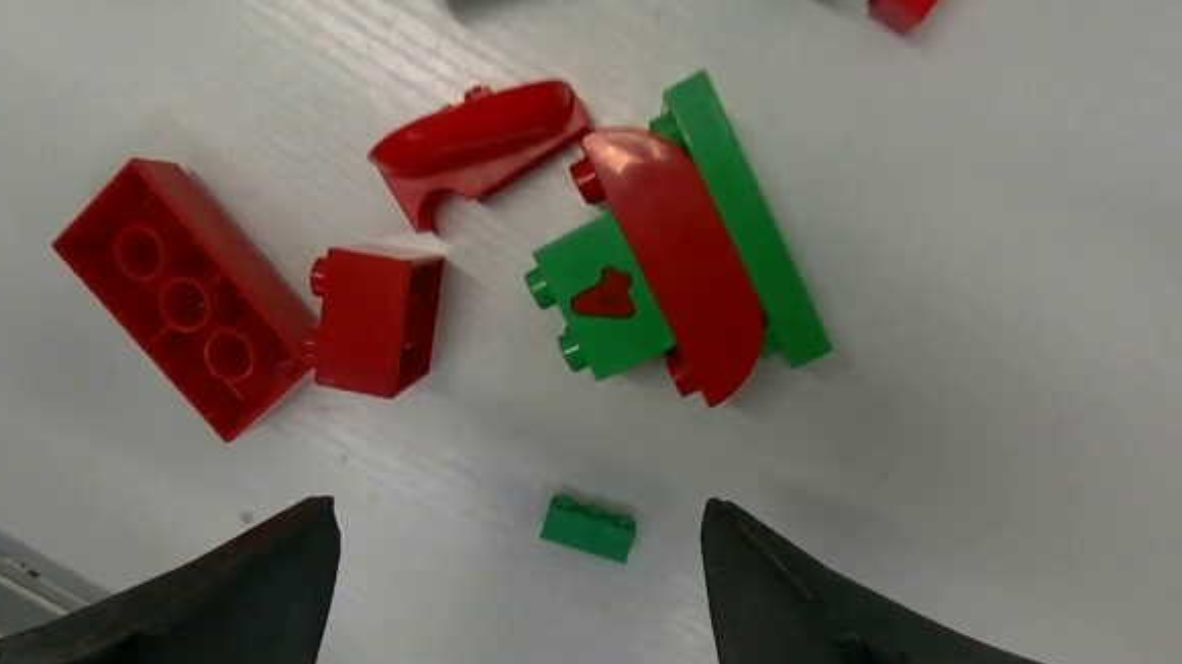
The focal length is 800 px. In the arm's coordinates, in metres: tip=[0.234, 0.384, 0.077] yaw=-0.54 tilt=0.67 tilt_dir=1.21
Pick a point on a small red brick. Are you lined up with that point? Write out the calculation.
Small red brick: at (378, 320)
Spot straight below the gripper: (561, 440)
Error right in the image ≈ -0.037 m
Error up in the image ≈ 0.033 m
Image right, in the arm's axes = (cos(yaw), sin(yaw)) = (cos(-0.54), sin(-0.54)) = (0.858, -0.514)
Image up, in the arm's axes = (-sin(yaw), cos(yaw)) = (0.514, 0.858)
Move = error right × image right + error up × image up = -0.037 × (0.858, -0.514) + 0.033 × (0.514, 0.858) = (-0.015, 0.047) m
New position = tip + move = (0.234, 0.384) + (-0.015, 0.047) = (0.219, 0.431) m
Distance to move = √((-0.015)² + 0.047²) = 0.049 m
Lined up (within 0.02 m)? 0.049 ≥ 0.02, so no
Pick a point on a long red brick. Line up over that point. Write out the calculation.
Long red brick: at (184, 298)
Spot straight below the gripper: (561, 440)
Error right in the image ≈ -0.090 m
Error up in the image ≈ 0.037 m
Image right, in the arm's axes = (cos(yaw), sin(yaw)) = (cos(-0.54), sin(-0.54)) = (0.858, -0.514)
Image up, in the arm's axes = (-sin(yaw), cos(yaw)) = (0.514, 0.858)
Move = error right × image right + error up × image up = -0.090 × (0.858, -0.514) + 0.037 × (0.514, 0.858) = (-0.058, 0.078) m
New position = tip + move = (0.234, 0.384) + (-0.058, 0.078) = (0.176, 0.462) m
Distance to move = √((-0.058)² + 0.078²) = 0.097 m
Lined up before the move (within 0.02 m)? 0.097 ≥ 0.02, so no
